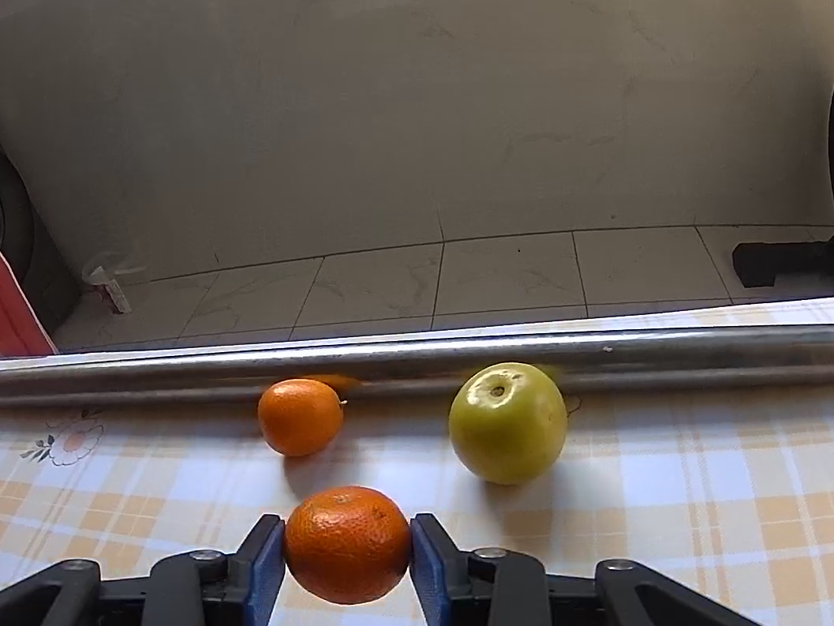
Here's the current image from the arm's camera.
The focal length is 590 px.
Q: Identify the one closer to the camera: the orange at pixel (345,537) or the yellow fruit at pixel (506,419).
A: The nearer one is the orange.
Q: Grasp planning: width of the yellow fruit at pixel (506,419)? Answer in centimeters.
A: 4.6 centimeters or so.
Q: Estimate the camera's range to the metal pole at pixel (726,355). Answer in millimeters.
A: I'd say 223 millimeters.
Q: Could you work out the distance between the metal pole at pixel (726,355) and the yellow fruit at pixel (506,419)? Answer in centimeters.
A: They're about 11.5 centimeters apart.
